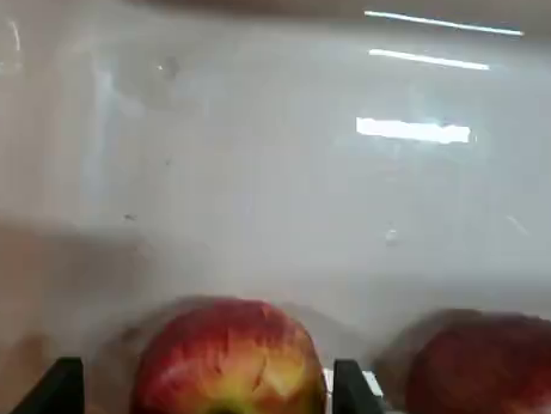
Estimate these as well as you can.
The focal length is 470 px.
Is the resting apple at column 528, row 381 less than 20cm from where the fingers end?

yep

